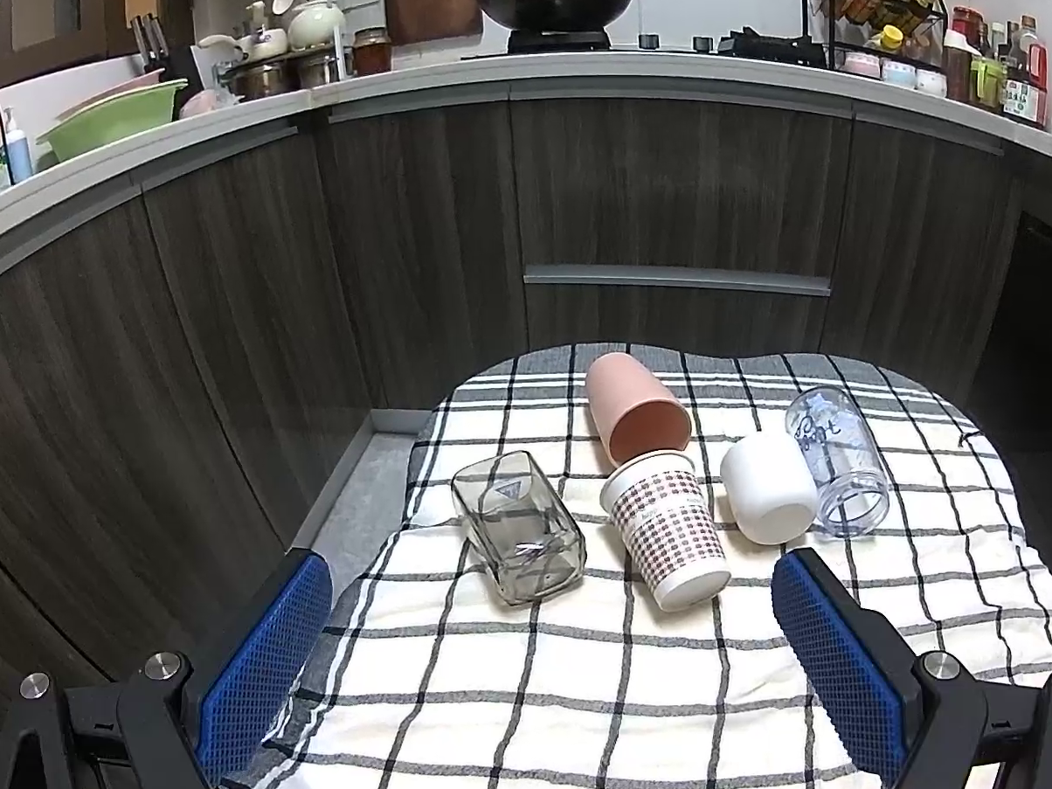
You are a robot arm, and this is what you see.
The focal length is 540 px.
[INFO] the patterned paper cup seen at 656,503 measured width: 6 cm
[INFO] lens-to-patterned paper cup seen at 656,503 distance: 34 cm
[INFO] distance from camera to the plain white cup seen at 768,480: 35 cm
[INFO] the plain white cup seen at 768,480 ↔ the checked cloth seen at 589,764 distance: 22 cm
